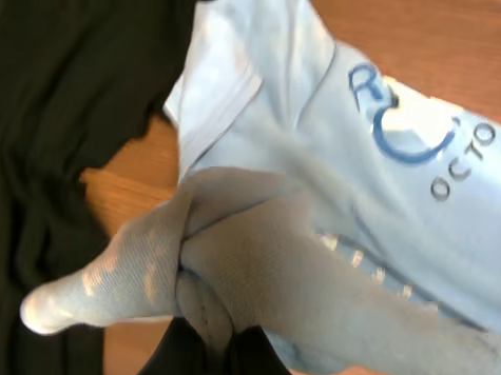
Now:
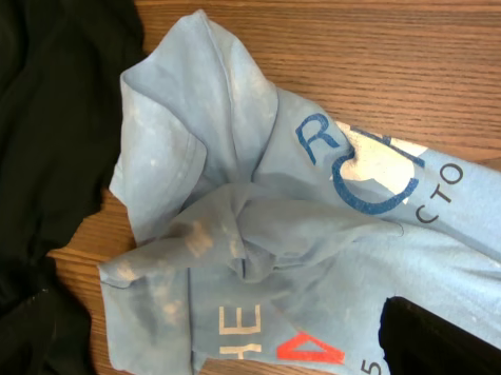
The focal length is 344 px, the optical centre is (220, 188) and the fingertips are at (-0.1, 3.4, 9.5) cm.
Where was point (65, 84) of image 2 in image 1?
[139, 12]
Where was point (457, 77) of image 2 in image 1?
[493, 54]
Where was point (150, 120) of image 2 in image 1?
[217, 38]
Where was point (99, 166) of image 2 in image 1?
[154, 90]
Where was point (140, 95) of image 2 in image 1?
[214, 13]
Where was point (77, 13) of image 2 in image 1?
out of view
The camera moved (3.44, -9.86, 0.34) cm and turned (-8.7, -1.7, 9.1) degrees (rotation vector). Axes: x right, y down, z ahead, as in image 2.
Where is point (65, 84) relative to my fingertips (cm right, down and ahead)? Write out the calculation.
In image 1: (139, 12)
Lens distortion: small
Without the rotation = (139, 12) rotated by (8.7, 1.7, -9.1) degrees = (109, -42)
Parallax in y = -42 - 84 = -126 px
Pixels from centre = -42 - 188 = -230 px
Depth = (focal length * move down - pixels from centre * move ahead) / parallax = (344 * (-9.86) - (-230) * 0.34) / (-126) = (-3391.84 - (-78.2)) / (-126) = -3313.64 / (-126) = 26.3 cm
Right of the camera = (x - centre x) * depth / focal length = (65 - 220) * 26.3 / 344 = -11.9 cm
Down from the camera = (y - centre y) * depth / focal length = (84 - 188) * 26.3 / 344 = -8.0 cm
From the fingertips = (right, down, depth) - fingertips = (-11.9, -8.0, 26.3) - (-0.1, 3.4, 9.5) = (-11.8, -11.4, 16.8) cm
Between the fingers? no
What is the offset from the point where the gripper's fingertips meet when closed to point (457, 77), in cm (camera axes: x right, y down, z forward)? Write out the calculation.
In image 1: (493, 54)
Lens distortion: small
Without the rotation = (493, 54) rotated by (8.7, 1.7, -9.1) degrees = (503, -64)
Parallax in y = -64 - 77 = -141 px
Pixels from centre = -64 - 188 = -252 px
Depth = (focal length * move down - pixels from centre * move ahead) / parallax = (344 * (-9.86) - (-252) * 0.34) / (-141) = (-3391.84 - (-85.68)) / (-141) = -3306.16 / (-141) = 23.4 cm
Right of the camera: about 16.4 cm
Down from the camera: about -7.7 cm
From the fingertips = (right, down, depth) - fingertips = (16.4, -7.7, 23.4) - (-0.1, 3.4, 9.5) = (16.5, -11.1, 13.9) cm
Between the fingers? no
